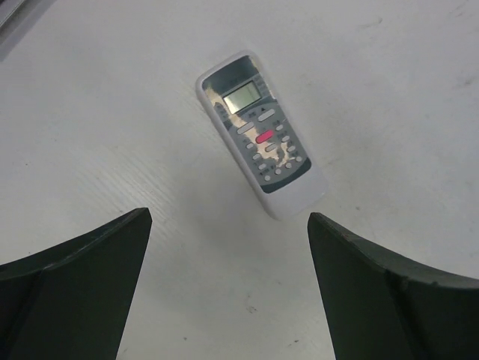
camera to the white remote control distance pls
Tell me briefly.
From the lens, the white remote control is about 22.7 cm away.
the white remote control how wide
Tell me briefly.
The width across the white remote control works out to 5.5 cm.
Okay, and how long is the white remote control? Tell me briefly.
The overall length of the white remote control works out to 13.6 cm.
